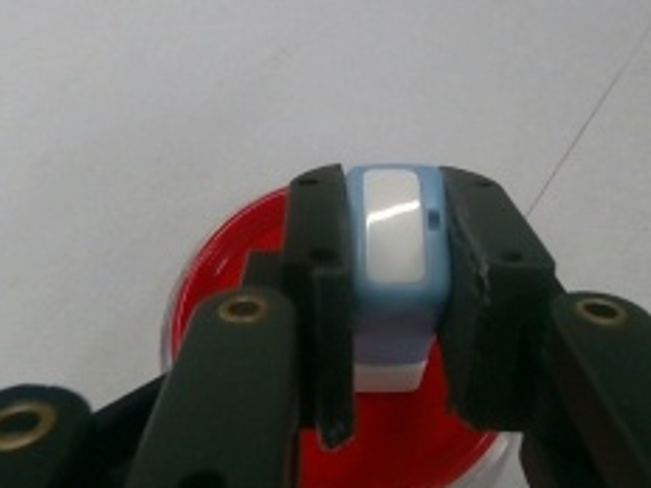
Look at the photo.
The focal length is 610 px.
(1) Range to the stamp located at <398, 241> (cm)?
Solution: 9.9 cm
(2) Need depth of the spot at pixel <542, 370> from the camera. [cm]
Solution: 8.0 cm
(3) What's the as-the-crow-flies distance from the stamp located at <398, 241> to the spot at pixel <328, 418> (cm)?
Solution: 3.0 cm
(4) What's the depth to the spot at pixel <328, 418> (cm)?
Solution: 8.8 cm
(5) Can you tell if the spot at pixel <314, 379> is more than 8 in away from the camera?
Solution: no
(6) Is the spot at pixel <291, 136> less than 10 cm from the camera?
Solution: no
